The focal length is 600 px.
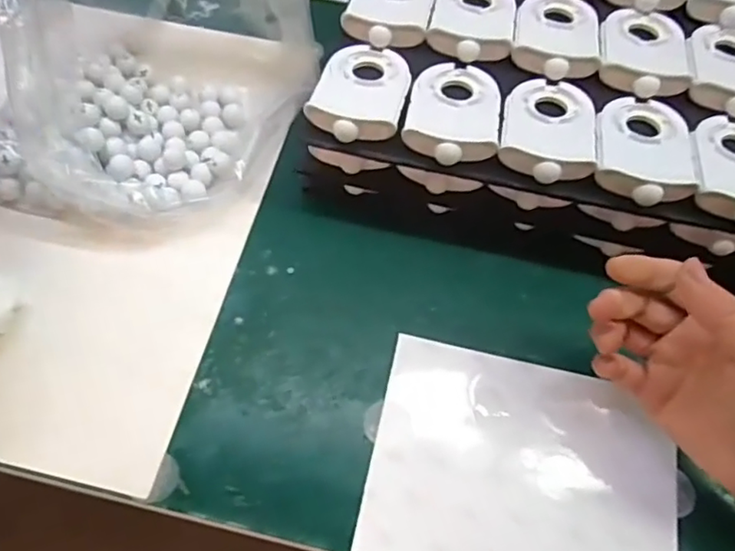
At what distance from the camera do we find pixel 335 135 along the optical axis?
0.382 meters

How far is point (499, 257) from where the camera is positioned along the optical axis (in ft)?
1.385

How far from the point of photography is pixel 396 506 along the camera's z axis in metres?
0.325

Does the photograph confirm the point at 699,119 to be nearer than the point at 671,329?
No

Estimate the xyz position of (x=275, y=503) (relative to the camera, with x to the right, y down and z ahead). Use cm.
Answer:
(-5.2, 13.1, 33.0)

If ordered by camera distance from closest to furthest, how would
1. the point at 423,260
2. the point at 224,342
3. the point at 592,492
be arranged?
1. the point at 592,492
2. the point at 224,342
3. the point at 423,260

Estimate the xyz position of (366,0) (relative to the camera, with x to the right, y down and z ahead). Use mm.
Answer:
(-2, -198, 453)

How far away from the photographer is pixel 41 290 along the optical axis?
0.385 meters

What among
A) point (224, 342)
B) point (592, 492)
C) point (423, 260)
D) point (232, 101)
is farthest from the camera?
point (232, 101)

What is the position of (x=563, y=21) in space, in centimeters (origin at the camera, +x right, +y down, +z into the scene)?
(14.1, -18.2, 45.5)

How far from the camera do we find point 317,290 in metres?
0.403

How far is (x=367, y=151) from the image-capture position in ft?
1.283

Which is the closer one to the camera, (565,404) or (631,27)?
(565,404)

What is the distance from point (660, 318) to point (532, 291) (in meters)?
0.090

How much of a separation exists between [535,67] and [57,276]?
0.347m

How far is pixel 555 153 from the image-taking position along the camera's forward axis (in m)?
0.375

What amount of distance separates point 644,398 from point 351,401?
172 millimetres

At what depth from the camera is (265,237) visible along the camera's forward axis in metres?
0.424

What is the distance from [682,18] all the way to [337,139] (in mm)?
281

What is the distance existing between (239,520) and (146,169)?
256 millimetres

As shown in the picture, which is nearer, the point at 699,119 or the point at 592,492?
the point at 592,492

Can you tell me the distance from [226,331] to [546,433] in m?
0.207

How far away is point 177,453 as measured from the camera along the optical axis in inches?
13.46
